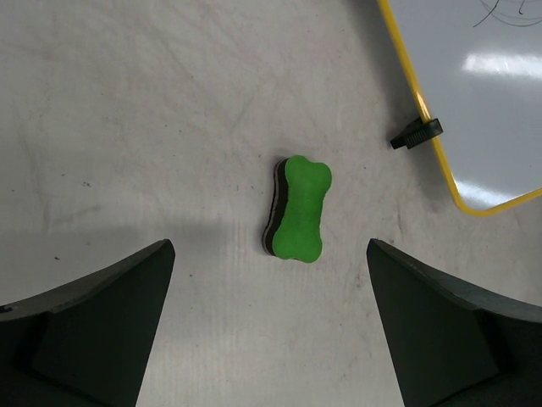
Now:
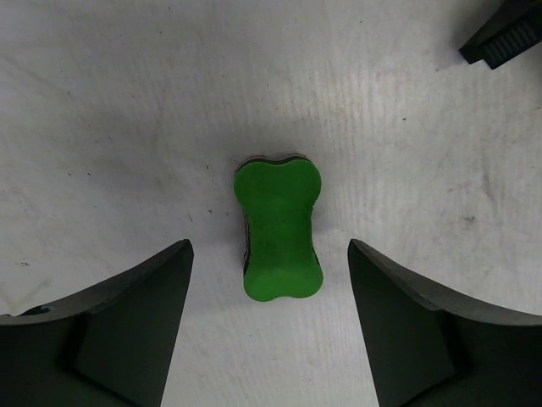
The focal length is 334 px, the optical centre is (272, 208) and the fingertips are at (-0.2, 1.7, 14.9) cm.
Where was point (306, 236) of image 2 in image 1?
[318, 214]
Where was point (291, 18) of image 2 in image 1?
[322, 95]
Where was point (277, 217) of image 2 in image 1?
[305, 194]
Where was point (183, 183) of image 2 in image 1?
[241, 161]
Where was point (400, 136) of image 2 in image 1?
[362, 177]
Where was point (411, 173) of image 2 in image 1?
[365, 201]
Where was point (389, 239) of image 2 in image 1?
[350, 242]
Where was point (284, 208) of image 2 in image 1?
[310, 189]
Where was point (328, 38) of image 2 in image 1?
[336, 112]
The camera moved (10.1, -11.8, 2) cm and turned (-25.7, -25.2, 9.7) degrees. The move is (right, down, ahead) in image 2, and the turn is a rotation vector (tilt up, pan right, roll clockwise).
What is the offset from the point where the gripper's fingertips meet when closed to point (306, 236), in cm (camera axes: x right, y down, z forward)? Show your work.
Match in image 1: (318, 214)
Lens distortion: small
Corrected for the turn = (318, 214) rotated by (25.7, 25.2, -9.7) degrees = (493, 11)
Disparity in y = 11 - 236 = -225 px
Pixels from centre = 11 - 208 = -197 px
Depth = (focal length × move down - pixels from centre × move ahead) / disparity = (334 × (-11.8) - (-197) × 2) / (-225) = (-3941.2 - (-394)) / (-225) = -3547.2 / (-225) = 15.8 cm
Right of the camera = (x - centre x) × depth / focal length = (306 - 272) × 15.8 / 334 = 1.6 cm
Down from the camera = (y - centre y) × depth / focal length = (236 - 208) × 15.8 / 334 = 1.3 cm
From the fingertips = (right, down, depth) - fingertips = (1.6, 1.3, 15.8) - (-0.2, 1.7, 14.9) = (1.8, -0.4, 0.9) cm
Would closing now pinch that exact spot? maybe
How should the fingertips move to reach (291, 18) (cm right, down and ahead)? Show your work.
Match in image 1: (322, 95)
Lens distortion: small
Corrected for the turn = (322, 95) rotated by (25.7, 25.2, -9.7) degrees = (501, -208)
Disparity in y = -208 - 18 = -226 px
Pixels from centre = -208 - 208 = -416 px
Depth = (focal length × move down - pixels from centre × move ahead) / disparity = (334 × (-11.8) - (-416) × 2) / (-226) = (-3941.2 - (-832)) / (-226) = -3109.2 / (-226) = 13.8 cm
Right of the camera ≈ 0.8 cm
Down from the camera ≈ -8.0 cm
From the fingertips = (right, down, depth) - fingertips = (0.8, -8.0, 13.8) - (-0.2, 1.7, 14.9) = (1.0, -9.7, -1.1) cm
Would closing now pinch that exact spot? no
